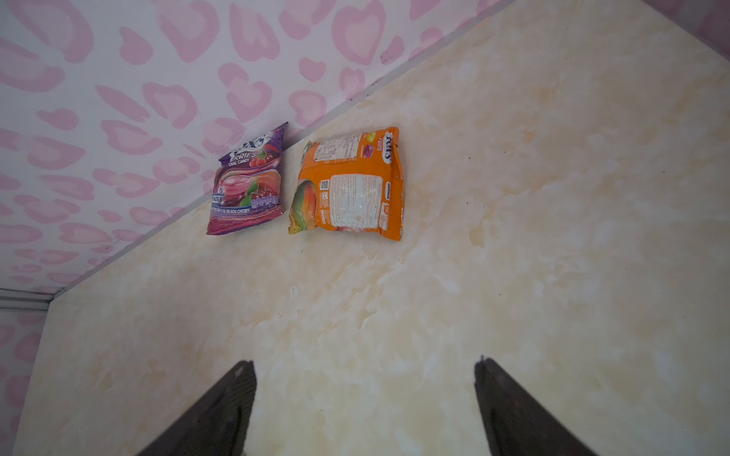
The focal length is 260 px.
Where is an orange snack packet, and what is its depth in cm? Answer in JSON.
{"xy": [348, 197], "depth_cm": 29.1}
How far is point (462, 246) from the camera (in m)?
0.258
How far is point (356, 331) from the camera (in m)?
0.272
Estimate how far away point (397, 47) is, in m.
0.367
